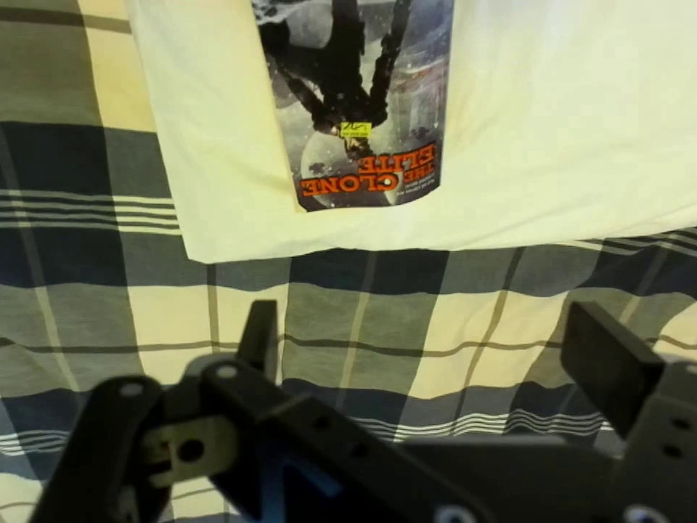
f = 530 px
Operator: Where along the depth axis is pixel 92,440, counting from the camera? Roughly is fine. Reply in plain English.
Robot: About 90 millimetres.
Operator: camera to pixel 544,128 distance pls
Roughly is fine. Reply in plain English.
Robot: It's 387 millimetres away.
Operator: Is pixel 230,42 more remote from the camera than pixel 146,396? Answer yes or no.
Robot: Yes.
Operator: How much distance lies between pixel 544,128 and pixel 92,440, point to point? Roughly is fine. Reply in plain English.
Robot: They're about 371 millimetres apart.
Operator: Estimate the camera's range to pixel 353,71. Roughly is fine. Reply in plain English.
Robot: Estimated at 325 millimetres.
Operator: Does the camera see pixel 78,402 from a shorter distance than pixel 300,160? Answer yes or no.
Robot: No.
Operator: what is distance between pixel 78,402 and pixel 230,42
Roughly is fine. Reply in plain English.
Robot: I'd say 454 millimetres.
